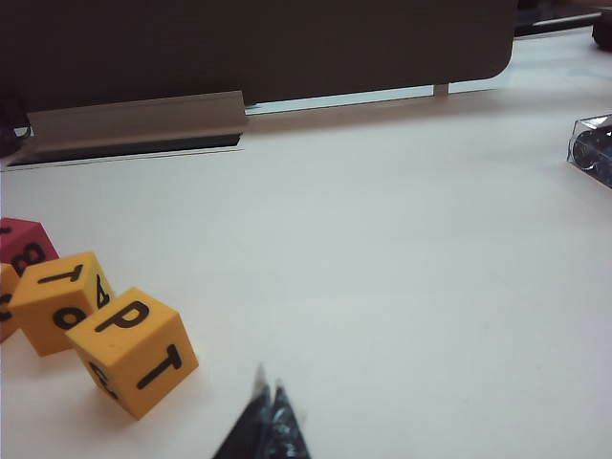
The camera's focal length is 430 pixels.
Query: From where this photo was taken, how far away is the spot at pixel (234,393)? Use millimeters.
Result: 280 mm.
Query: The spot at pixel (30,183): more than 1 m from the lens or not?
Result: No.
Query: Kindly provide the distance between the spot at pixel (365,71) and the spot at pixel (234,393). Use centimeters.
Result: 56.3 cm.
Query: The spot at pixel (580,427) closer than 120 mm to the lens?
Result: No.
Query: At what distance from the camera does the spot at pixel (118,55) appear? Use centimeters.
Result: 69.1 cm.
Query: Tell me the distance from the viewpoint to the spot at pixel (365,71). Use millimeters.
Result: 695 mm.
